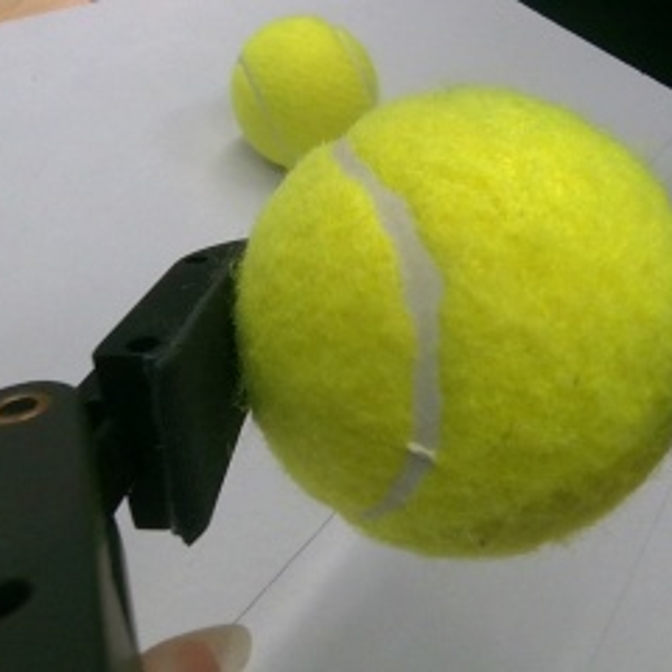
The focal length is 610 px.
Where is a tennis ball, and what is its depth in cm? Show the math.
Location: (303, 74)
Edges: (238, 120), (359, 45)
Span in pixels = sqrt((359 - 238)**2 + (120 - 45)**2) = 142 px
Actual span ~ 6.2 cm
Distance = focal length * actual span / span in pixels = 610 * 6.2 / 142 = 26.6 cm
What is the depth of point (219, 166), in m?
0.284
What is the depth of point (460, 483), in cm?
7.8
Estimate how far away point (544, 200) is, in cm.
7.5
